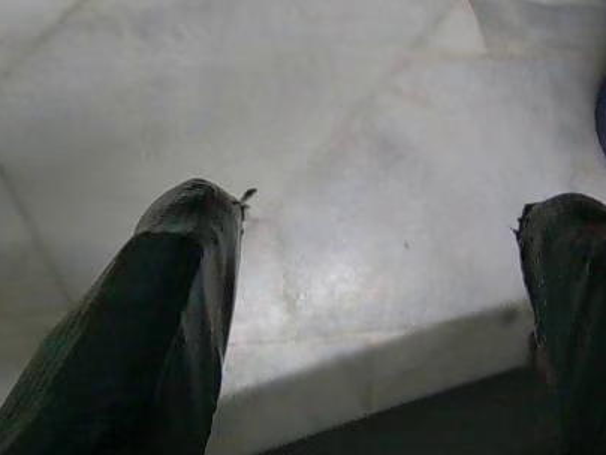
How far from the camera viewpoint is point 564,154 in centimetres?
71.8

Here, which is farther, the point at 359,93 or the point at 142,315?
the point at 359,93

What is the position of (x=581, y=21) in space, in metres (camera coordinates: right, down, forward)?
(0.346, -0.255, 0.728)

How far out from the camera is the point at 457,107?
0.690 metres

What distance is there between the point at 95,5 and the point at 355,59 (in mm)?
275

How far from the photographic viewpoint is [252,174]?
0.646m

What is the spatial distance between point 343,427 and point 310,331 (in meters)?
0.107

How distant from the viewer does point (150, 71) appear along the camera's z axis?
0.625 meters

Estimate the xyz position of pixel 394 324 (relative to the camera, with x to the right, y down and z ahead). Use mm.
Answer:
(99, 103, 661)

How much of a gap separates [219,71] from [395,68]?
0.644 ft

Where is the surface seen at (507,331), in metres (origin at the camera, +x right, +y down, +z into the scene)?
(0.234, 0.118, 0.697)

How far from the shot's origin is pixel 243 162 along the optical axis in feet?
2.114

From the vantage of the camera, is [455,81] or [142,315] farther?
[455,81]

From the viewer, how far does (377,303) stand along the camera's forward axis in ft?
2.154

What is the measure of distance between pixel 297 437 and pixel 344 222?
0.228 metres

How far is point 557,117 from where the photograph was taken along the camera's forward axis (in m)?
0.718

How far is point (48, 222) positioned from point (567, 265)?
0.600 meters

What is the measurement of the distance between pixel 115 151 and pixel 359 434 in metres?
0.383

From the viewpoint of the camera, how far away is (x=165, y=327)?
6.3 centimetres

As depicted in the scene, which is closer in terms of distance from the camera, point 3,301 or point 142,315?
point 142,315

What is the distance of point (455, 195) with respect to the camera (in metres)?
0.688
